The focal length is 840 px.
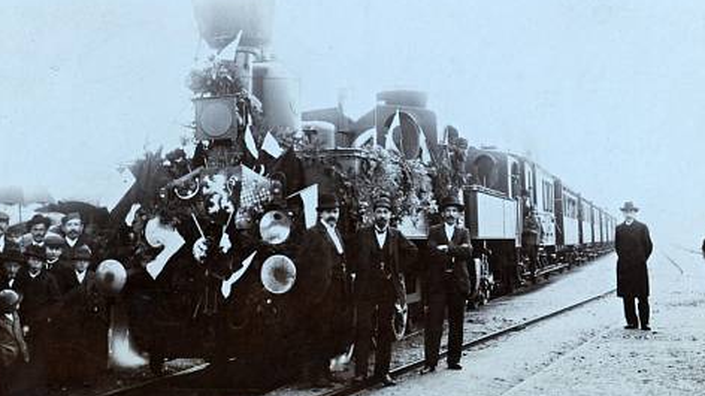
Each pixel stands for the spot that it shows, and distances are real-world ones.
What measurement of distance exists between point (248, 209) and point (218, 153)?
0.64 m

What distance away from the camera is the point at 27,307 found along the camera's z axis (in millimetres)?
6333

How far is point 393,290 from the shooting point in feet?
23.4

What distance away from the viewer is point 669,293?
16.1 metres

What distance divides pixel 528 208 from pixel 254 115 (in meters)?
11.9

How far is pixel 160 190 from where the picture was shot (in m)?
7.34

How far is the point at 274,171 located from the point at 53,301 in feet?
7.04

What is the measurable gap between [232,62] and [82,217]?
1891 millimetres

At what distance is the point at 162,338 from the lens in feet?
23.3

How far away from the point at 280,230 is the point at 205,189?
0.75 m

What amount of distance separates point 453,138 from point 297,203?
5.86m

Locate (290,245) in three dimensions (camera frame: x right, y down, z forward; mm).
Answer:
(-530, 409, 7169)

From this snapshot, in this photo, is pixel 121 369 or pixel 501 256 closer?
pixel 121 369

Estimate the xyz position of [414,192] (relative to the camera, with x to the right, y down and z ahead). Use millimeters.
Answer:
(703, -68, 9446)

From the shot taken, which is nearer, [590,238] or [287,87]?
[287,87]

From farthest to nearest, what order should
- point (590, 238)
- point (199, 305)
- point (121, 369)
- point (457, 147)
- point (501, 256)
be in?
1. point (590, 238)
2. point (501, 256)
3. point (457, 147)
4. point (121, 369)
5. point (199, 305)

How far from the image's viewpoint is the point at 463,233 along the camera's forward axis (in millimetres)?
7701

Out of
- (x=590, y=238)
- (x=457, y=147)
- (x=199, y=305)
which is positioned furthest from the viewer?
(x=590, y=238)

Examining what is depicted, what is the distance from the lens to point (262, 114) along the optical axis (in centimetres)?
791

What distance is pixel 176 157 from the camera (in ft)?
24.9

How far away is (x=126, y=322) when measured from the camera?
7.89 meters

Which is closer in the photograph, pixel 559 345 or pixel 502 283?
pixel 559 345

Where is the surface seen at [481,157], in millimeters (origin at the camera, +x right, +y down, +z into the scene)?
(2485, -776, 16002)
